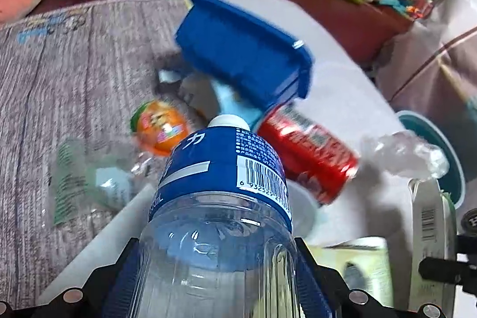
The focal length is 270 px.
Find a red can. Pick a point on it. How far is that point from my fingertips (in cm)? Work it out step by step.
Where the fingertips would meet: at (213, 247), depth ≈ 13.1 cm
Red can: at (314, 158), depth ≈ 21.8 cm
Ahead = object depth - fingertip depth = 21.8 - 13.1 = 8.7 cm
Right of the fingertips ≈ 8.4 cm
Down from the fingertips ≈ -4.9 cm
Total distance = sqrt(ahead^2 + right^2 + down^2) = sqrt(8.7^2 + 8.4^2 + (-4.9)^2) = 13.0 cm
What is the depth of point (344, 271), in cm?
14.7
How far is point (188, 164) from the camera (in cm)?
12.1
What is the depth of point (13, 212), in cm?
20.0
